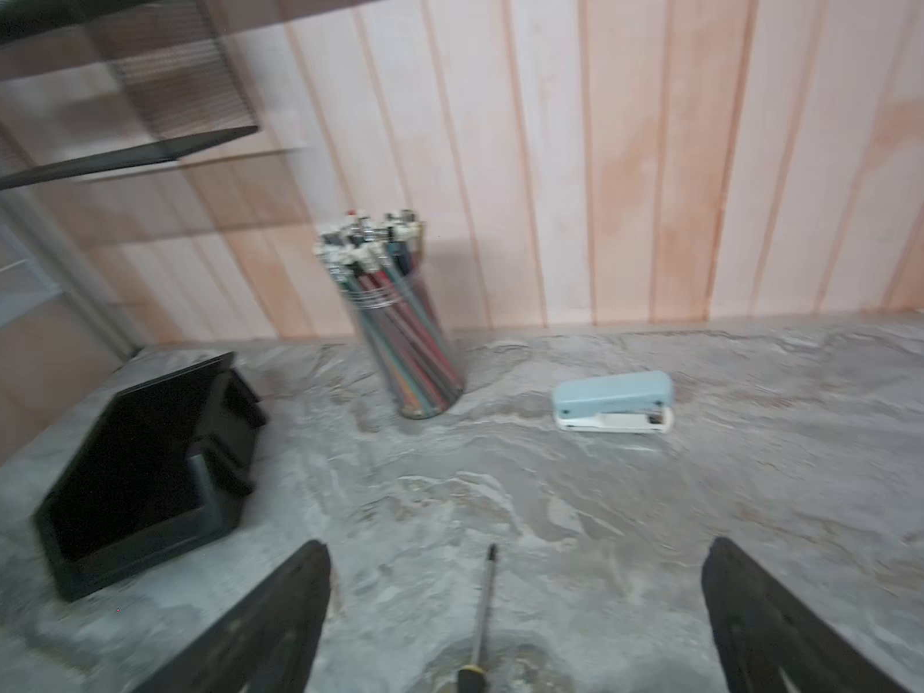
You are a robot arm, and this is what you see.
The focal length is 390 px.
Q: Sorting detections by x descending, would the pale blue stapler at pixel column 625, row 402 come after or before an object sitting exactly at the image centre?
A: before
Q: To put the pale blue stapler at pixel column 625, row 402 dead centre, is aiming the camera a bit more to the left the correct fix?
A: no
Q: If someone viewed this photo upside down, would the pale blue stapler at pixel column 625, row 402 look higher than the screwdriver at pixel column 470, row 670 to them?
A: no
